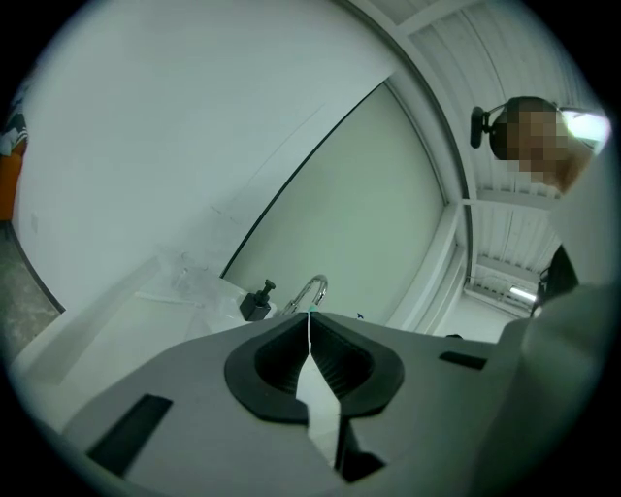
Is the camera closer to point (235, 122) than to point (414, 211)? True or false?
True.

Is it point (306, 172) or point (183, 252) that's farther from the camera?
Point (306, 172).

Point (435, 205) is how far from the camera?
About 126.0 centimeters.

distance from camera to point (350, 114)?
About 67.3 centimeters.

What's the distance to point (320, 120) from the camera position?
About 46.0 centimeters.

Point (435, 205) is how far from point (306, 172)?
About 150.0 centimeters.

